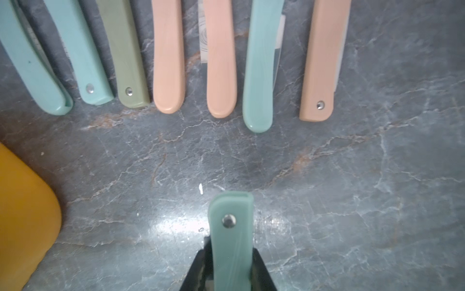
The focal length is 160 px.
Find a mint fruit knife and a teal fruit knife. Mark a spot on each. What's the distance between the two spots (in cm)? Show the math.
Mint fruit knife: at (267, 20), depth ≈ 11.2 cm
Teal fruit knife: at (65, 10), depth ≈ 11.9 cm
Offset in the image plane ≈ 14.7 cm
Depth offset = 11.9 − 11.2 = 0.7 cm
Total distance = √(offset in the image plane² + depth offset²) = √(14.7² + 0.7²) = 14.7 cm
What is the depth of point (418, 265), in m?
0.135
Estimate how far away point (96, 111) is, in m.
0.136
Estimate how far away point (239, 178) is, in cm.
13.6
